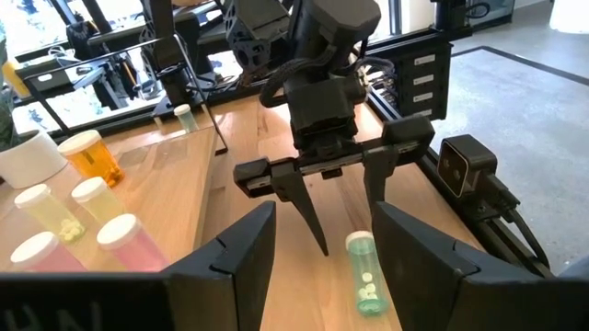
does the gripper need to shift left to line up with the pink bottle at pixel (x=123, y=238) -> yes
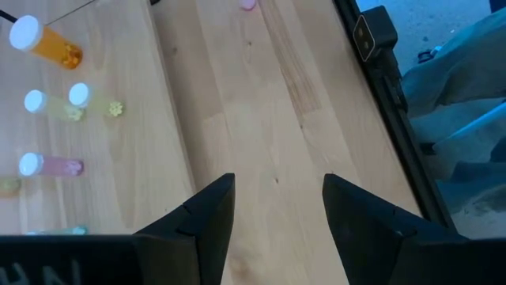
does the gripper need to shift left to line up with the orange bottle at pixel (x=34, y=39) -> yes
